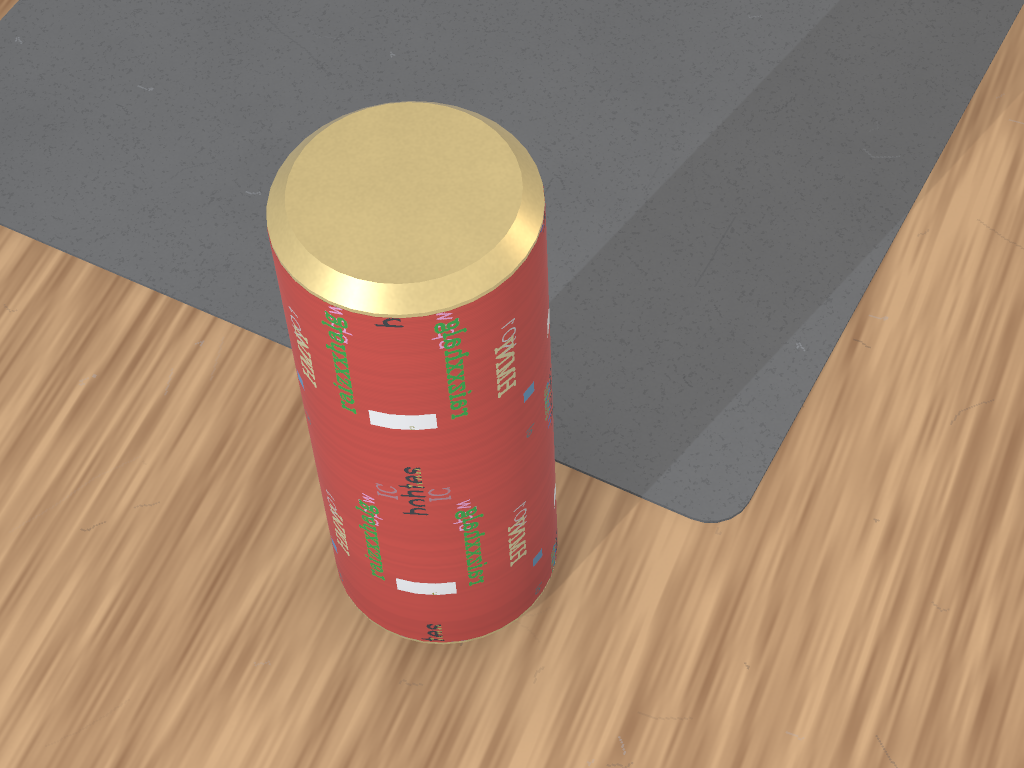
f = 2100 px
[request] distance from camera to the can at (424, 361)? Tell me briefly.
[reply] The camera is 0.395 metres from the can at (424, 361).
[request] the depth at the spot at pixel (172, 718)? Tell me briefly.
[reply] About 0.482 metres.
[request] depth from camera for the spot at pixel (554, 388)
Tell me briefly.
[reply] 0.530 metres from the camera.
